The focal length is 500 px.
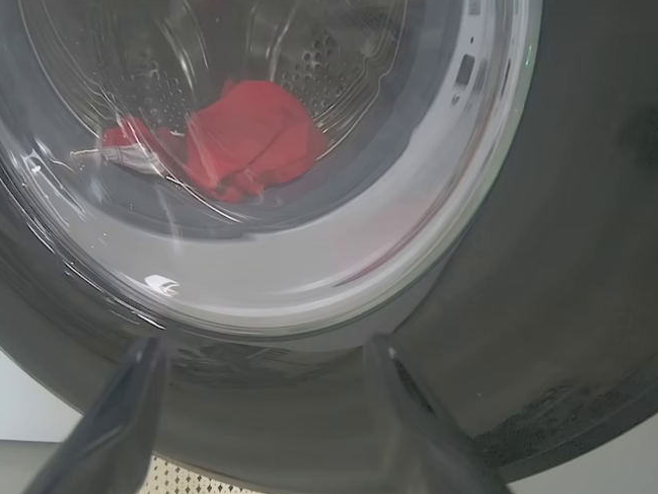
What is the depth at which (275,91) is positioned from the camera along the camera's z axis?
0.443 meters

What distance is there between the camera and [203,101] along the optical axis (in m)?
0.436

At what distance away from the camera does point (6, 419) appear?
1.578 ft

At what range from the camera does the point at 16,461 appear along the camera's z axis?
1.663 feet

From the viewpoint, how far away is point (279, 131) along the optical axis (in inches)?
17.71

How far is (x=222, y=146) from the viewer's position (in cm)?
44.8

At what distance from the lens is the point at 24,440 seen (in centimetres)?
50.4

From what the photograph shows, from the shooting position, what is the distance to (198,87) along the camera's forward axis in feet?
1.404
